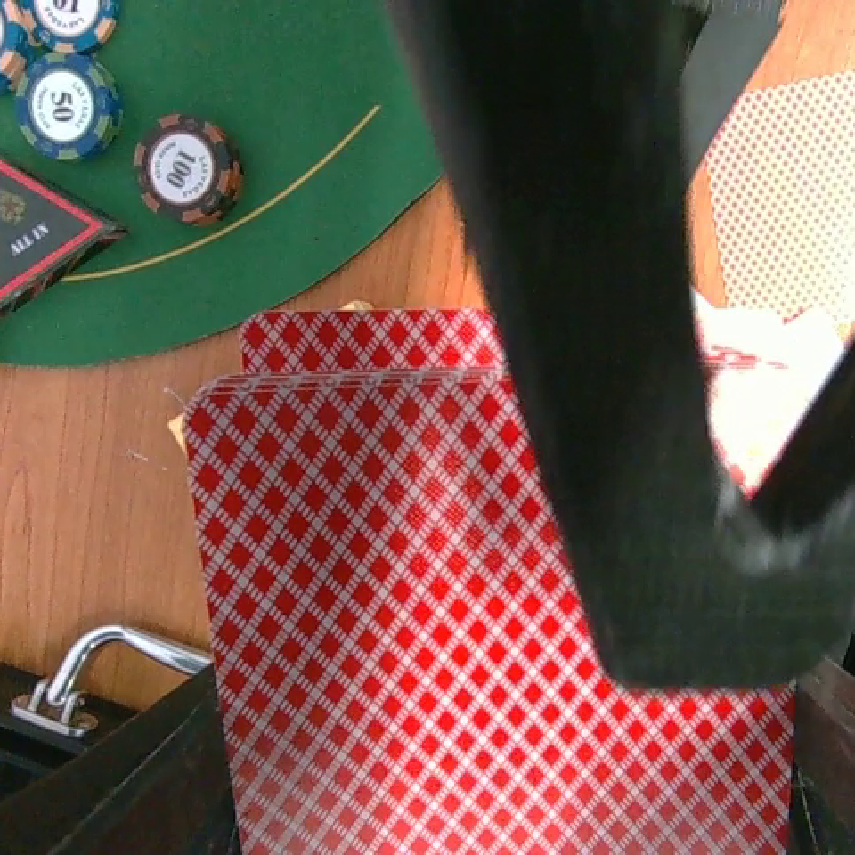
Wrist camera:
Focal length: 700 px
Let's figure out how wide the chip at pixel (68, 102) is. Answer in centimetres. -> 4.2 centimetres, roughly.
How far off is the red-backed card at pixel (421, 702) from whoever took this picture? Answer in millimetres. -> I'd estimate 71 millimetres.
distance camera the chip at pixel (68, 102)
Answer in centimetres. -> Around 26.7 centimetres.
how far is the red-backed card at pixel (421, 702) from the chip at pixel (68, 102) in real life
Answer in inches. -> That's roughly 11.8 inches.
